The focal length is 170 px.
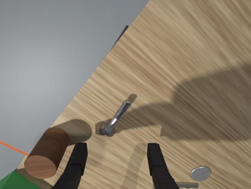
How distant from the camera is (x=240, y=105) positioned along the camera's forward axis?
15.9 cm

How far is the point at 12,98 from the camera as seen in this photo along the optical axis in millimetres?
156

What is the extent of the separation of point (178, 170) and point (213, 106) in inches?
3.34

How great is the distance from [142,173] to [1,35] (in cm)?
19.0

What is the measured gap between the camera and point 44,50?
0.139m

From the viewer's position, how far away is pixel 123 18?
130mm

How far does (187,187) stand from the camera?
0.201m

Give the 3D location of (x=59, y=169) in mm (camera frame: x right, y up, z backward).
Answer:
(-76, -86, -192)

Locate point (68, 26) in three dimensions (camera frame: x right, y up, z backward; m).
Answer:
(-0.044, 0.052, -0.132)

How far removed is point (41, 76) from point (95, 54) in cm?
5.2

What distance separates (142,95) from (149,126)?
0.033 m

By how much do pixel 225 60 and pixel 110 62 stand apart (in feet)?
0.310

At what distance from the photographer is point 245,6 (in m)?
0.126

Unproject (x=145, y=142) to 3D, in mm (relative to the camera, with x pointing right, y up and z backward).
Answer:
(21, -50, -176)

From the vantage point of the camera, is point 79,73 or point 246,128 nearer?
point 79,73

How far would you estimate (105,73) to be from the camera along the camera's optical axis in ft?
0.477

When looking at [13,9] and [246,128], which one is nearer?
[13,9]

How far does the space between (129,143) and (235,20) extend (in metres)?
0.139

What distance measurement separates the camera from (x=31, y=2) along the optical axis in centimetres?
12.5

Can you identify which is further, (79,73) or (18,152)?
(18,152)

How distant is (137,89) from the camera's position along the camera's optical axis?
0.498 feet
